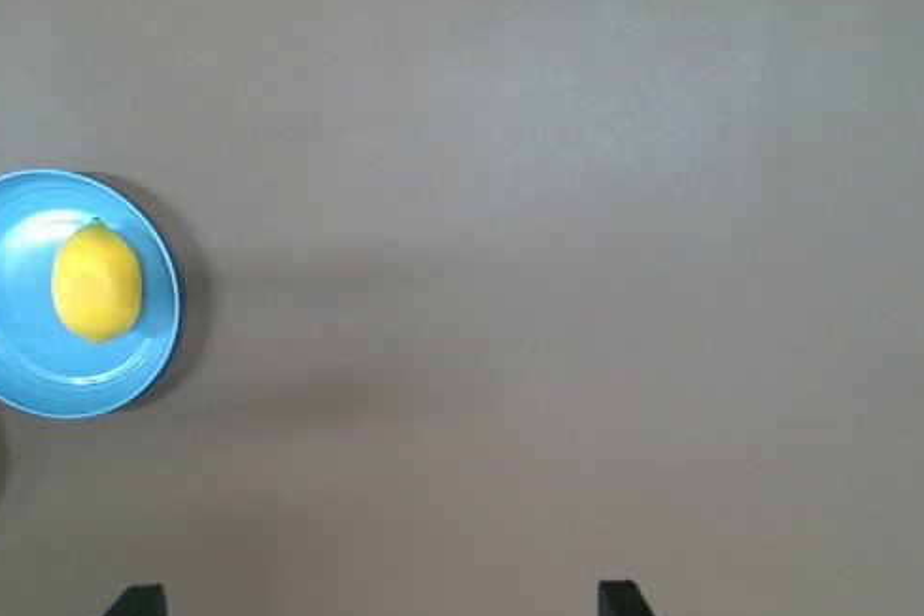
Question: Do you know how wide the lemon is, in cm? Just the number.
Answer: 6.1

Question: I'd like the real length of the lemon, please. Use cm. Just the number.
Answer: 9.0

